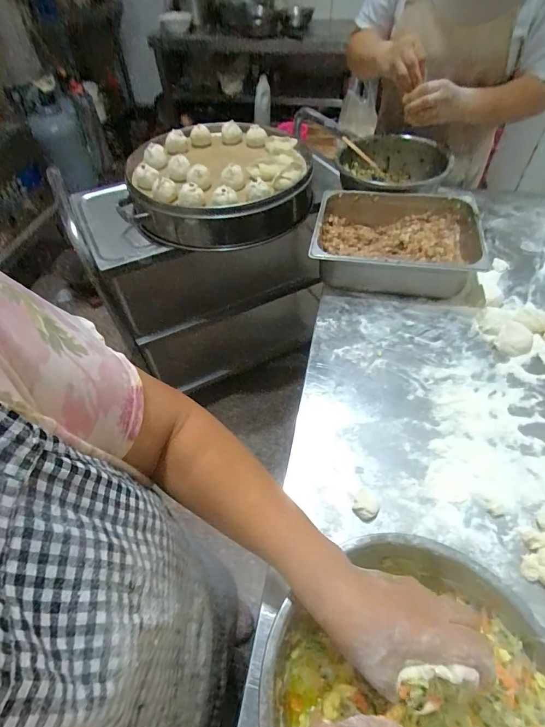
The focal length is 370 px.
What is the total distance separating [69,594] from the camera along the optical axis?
0.620 feet

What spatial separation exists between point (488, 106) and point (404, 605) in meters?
0.975

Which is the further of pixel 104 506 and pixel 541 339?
pixel 541 339

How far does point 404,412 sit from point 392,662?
358 millimetres

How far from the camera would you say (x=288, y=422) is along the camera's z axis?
1415mm

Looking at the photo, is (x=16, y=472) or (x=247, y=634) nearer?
(x=16, y=472)

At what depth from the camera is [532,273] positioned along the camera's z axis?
2.458ft

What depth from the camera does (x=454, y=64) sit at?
2.121ft

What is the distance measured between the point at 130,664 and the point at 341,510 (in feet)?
1.097

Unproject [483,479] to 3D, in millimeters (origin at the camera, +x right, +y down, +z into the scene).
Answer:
(287, 157, 502)

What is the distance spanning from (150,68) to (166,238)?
6.709ft

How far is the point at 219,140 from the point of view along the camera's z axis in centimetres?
107.2

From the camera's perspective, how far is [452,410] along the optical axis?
0.571 metres

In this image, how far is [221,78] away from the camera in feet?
6.311

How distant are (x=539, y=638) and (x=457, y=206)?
0.731m

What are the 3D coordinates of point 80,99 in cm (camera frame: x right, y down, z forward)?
(-106.4, -145.6, 204.0)

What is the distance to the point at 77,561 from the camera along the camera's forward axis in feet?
0.648

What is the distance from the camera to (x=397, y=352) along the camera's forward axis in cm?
65.1

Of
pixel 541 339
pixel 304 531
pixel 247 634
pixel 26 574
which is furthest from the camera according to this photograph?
pixel 247 634

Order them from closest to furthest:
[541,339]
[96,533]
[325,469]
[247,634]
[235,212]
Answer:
[96,533]
[325,469]
[541,339]
[235,212]
[247,634]

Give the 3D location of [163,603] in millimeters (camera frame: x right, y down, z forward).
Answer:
(-75, 165, 254)

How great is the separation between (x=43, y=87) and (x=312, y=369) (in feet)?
7.299

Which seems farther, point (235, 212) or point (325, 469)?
point (235, 212)
